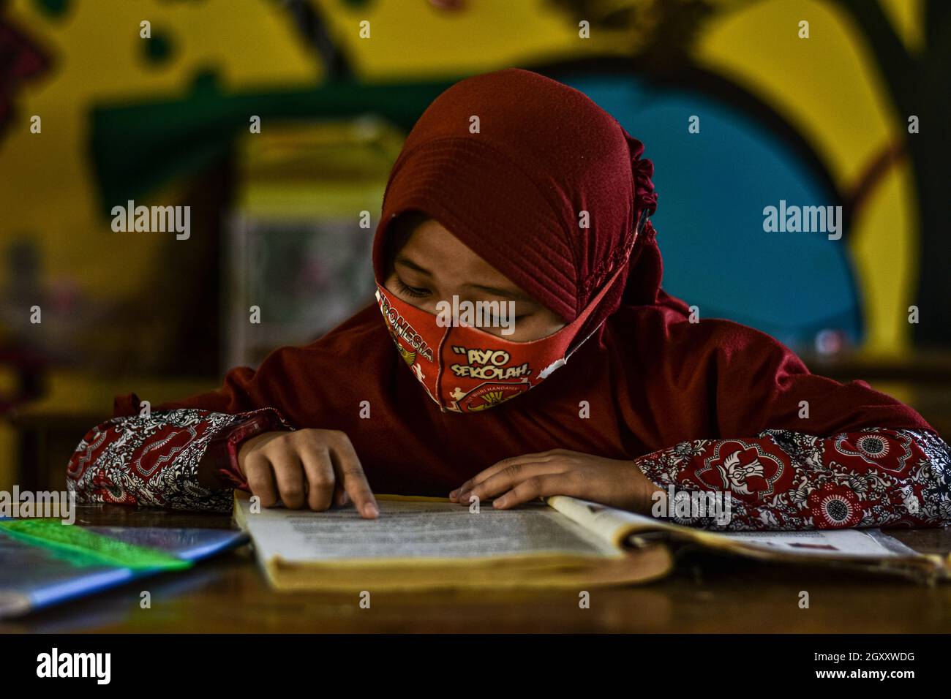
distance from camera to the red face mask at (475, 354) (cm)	95
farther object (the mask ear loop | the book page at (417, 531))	mask ear loop
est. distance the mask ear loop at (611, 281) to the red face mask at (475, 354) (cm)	11
